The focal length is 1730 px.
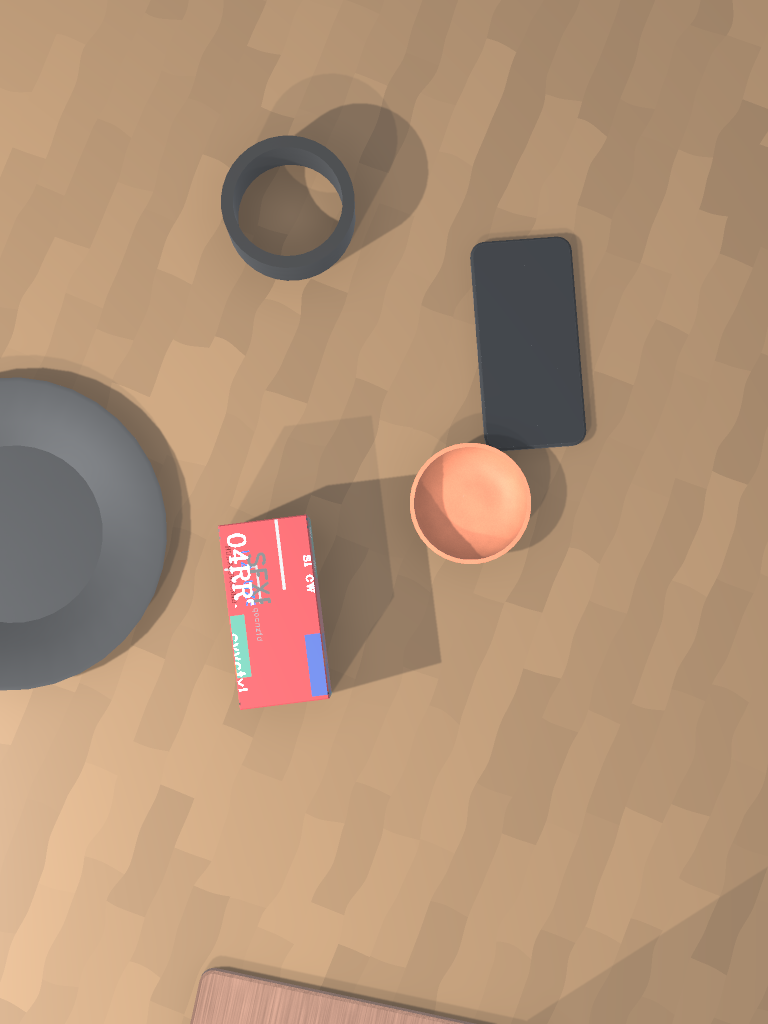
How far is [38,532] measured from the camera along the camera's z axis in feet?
4.018

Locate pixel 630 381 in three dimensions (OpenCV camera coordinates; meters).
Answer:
(0.177, -0.094, 1.237)

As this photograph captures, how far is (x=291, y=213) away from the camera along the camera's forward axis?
1.242 meters

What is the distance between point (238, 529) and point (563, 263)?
30.4 centimetres

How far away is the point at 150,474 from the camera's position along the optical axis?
1215 millimetres

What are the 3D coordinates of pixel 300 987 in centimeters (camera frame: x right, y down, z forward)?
(-5.8, 33.3, 120.7)

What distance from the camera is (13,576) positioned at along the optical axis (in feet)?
4.013

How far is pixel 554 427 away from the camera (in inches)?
48.30

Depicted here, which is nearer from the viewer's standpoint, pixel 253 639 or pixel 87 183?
pixel 253 639

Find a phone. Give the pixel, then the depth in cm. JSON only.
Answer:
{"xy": [528, 343], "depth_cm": 123.0}

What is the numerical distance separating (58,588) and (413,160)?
1.307 ft

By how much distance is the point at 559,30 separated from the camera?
4.102 feet

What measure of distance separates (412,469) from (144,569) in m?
0.203

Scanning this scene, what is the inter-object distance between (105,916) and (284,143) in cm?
55.5

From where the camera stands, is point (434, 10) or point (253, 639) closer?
point (253, 639)

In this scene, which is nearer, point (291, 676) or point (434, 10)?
point (291, 676)

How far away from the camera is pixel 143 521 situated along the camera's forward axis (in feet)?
3.990

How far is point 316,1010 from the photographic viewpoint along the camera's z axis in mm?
1201
